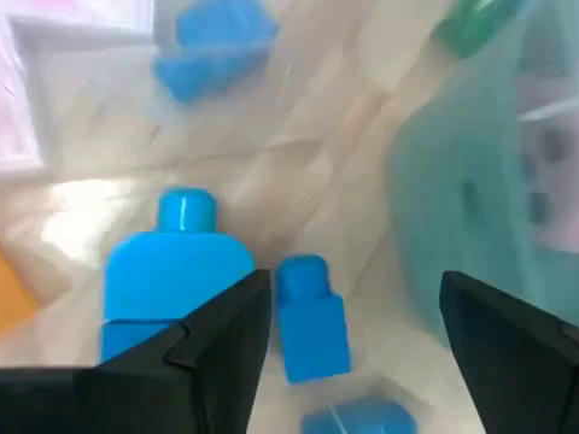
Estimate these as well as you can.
The lateral and vertical move bringing the gripper in line with the small blue brick is 1.7 cm to the left and 5.1 cm down.
Counting only the direction the gripper points, the small blue brick is ahead of the jaw tips by 6.0 cm.
